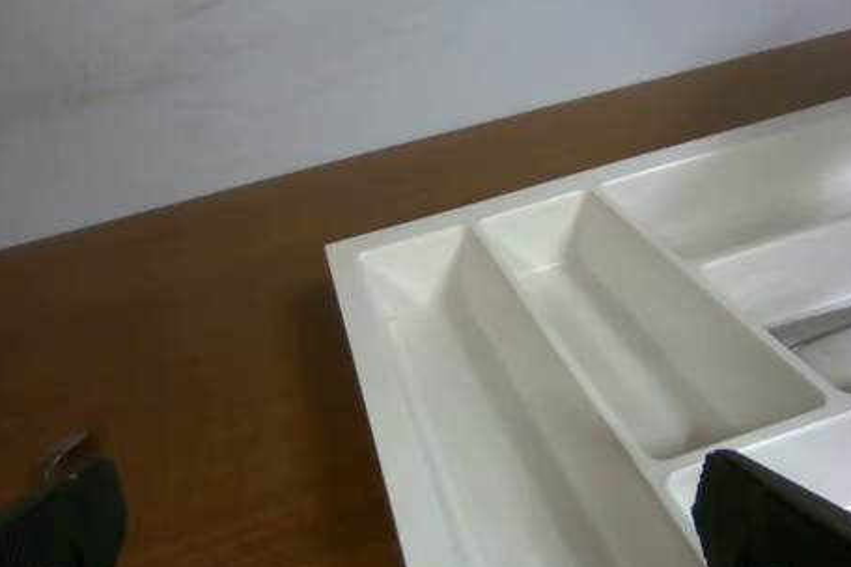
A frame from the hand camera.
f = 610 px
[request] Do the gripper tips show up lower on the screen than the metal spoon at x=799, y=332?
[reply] Yes.
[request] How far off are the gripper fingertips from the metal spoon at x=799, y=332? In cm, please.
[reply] The fingertips are 30 centimeters from the metal spoon at x=799, y=332.
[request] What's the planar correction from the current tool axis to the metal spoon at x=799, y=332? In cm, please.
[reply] In the tool frame, pointing the fingers straight at the metal spoon at x=799, y=332 calls for a shift of 20 centimeters to the right and 10 centimeters down.
